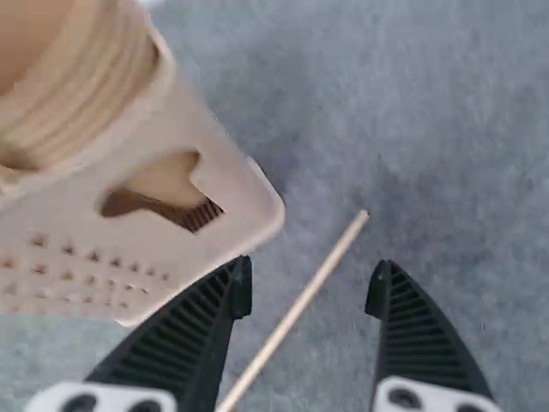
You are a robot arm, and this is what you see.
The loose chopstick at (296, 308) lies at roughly 24 cm from the camera.
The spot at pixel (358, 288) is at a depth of 24 cm.
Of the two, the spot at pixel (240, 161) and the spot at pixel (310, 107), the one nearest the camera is the spot at pixel (240, 161).
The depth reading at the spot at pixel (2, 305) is 17 cm.
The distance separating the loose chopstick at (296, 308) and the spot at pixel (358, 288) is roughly 4 cm.
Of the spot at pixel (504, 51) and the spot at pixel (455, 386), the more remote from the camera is the spot at pixel (504, 51).
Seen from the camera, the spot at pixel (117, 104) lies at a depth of 13 cm.
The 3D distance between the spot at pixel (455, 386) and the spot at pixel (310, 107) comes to 25 cm.
